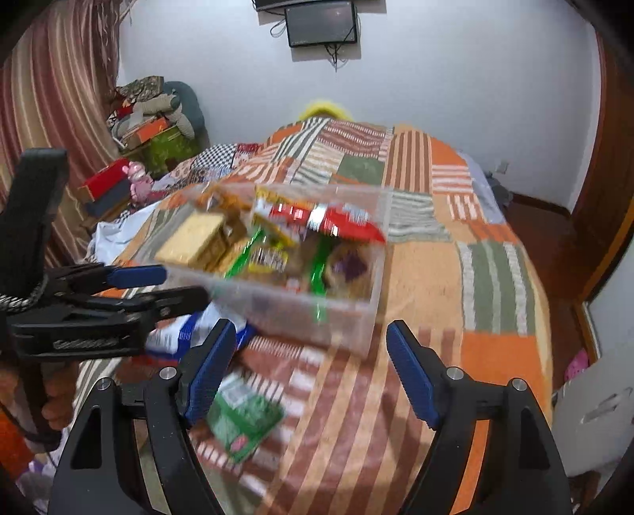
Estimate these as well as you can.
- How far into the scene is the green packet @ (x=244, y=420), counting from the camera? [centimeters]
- Approximately 14.5 cm
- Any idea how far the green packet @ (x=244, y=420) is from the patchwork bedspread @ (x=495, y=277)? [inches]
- Approximately 11.0 in
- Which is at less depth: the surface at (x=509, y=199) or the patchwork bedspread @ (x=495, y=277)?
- The patchwork bedspread @ (x=495, y=277)
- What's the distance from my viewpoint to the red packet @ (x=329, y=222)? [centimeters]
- Approximately 18.9 cm
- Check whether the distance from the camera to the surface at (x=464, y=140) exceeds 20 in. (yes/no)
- Yes
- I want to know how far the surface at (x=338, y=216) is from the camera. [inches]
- Approximately 7.6 in
